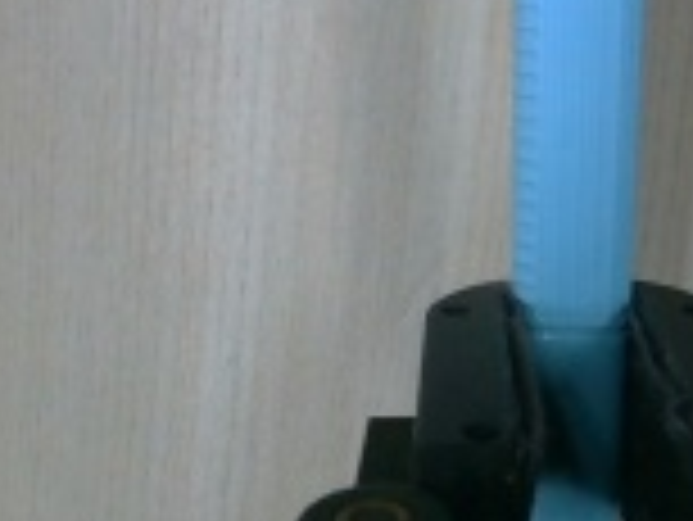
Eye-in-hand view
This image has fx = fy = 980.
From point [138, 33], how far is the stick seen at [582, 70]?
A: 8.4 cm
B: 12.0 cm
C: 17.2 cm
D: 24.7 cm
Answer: A
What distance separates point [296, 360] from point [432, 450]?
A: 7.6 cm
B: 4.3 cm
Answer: A
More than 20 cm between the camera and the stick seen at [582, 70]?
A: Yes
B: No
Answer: B
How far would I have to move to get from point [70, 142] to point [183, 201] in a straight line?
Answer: 1.8 cm.
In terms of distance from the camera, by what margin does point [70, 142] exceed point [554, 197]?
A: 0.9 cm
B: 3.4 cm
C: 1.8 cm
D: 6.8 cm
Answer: D
